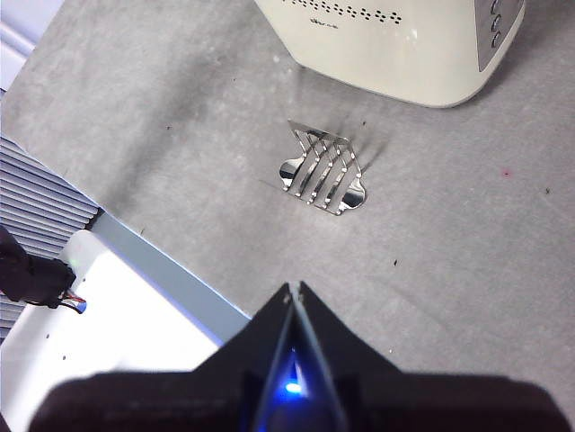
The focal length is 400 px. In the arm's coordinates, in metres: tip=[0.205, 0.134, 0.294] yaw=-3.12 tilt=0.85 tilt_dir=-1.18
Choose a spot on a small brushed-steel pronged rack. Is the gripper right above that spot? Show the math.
Small brushed-steel pronged rack: at (323, 173)
Spot straight below the gripper: (412, 365)
Error right in the image ≈ -0.077 m
Error up in the image ≈ 0.209 m
Image right, in the arm's axes = (cos(yaw), sin(yaw)) = (cos(-3.12), sin(-3.12)) = (-1.000, -0.022)
Image up, in the arm's axes = (-sin(yaw), cos(yaw)) = (0.022, -1.000)
Move = error right × image right + error up × image up = -0.077 × (-1.000, -0.022) + 0.209 × (0.022, -1.000) = (0.082, -0.207) m
Goal = tip + move = (0.205, 0.134) + (0.082, -0.207) = (0.287, -0.073) m
Distance to move = √(0.082² + (-0.207)²) = 0.223 m
Lined up (within 0.02 m)? 0.223 ≥ 0.02, so no
